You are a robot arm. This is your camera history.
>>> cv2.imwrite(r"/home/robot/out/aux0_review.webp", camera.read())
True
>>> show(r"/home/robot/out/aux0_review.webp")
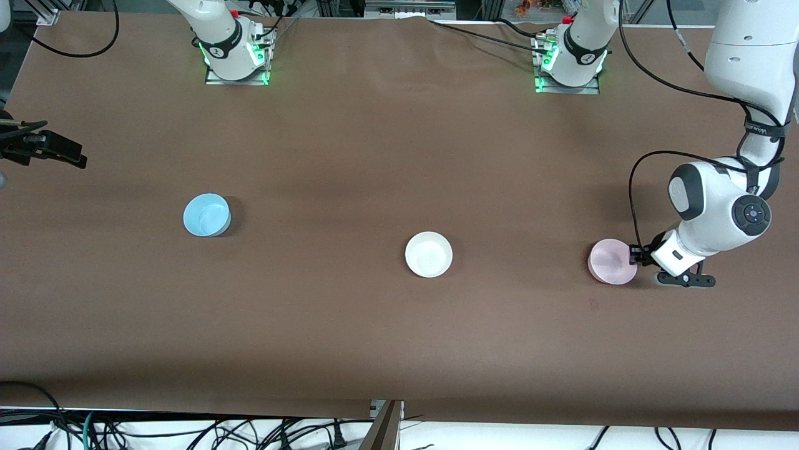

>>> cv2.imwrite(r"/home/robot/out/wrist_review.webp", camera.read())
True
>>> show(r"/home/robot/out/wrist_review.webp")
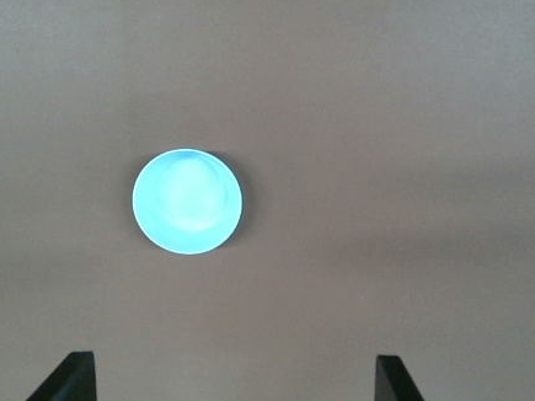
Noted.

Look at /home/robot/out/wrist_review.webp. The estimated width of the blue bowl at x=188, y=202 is 12.5 centimeters.
